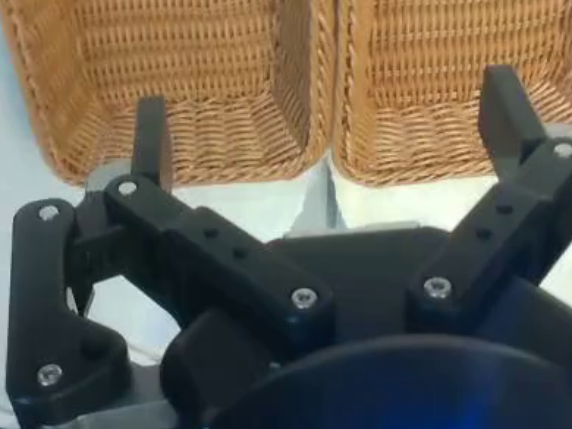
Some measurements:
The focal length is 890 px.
Seen from the camera, the point at (453, 76) lies at a depth of 64.8 centimetres.
Relative to the camera, the point at (389, 139) sits at a depth of 65.1 centimetres.
The image puts the point at (351, 114) at a depth of 60.5 centimetres.
The distance separating the point at (389, 139) and the point at (351, 114) is roughly 5.7 centimetres.
